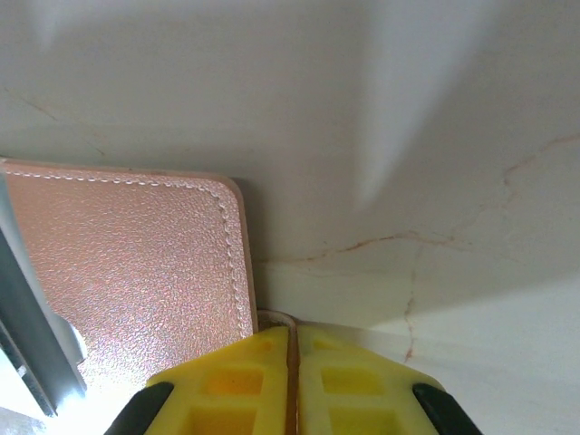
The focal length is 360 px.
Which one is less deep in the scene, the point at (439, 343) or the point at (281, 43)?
The point at (281, 43)
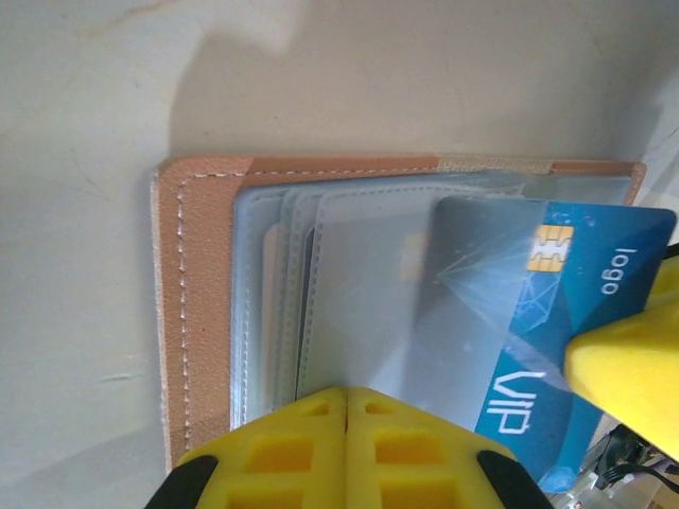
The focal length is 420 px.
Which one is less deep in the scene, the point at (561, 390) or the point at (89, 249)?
The point at (89, 249)
